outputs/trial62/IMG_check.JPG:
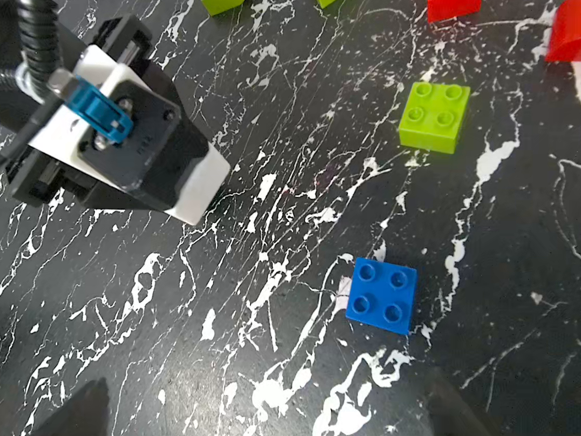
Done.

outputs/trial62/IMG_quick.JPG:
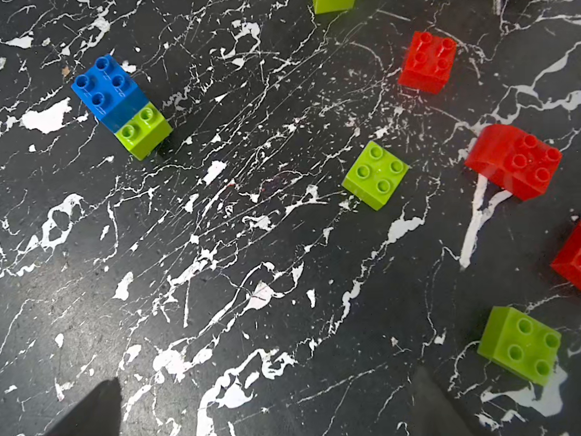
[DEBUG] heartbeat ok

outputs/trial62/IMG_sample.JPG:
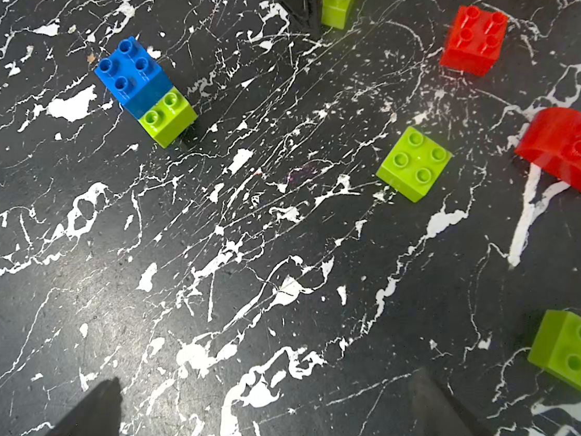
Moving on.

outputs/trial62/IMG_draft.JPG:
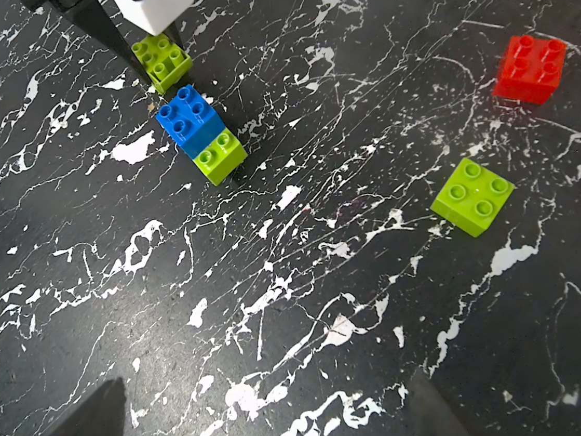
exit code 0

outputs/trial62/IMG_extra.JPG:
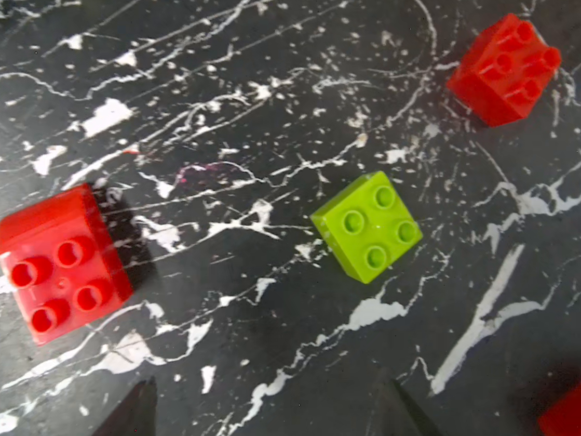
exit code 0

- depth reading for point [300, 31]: 0.157 m.
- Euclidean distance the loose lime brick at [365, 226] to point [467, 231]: 0.064 m.
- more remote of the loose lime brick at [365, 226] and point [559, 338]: Point [559, 338].
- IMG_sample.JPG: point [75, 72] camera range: 0.267 m.
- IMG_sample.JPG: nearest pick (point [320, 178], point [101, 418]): Point [101, 418].
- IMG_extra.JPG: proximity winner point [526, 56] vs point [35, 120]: Point [35, 120].
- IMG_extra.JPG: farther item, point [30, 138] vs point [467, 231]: Point [467, 231].
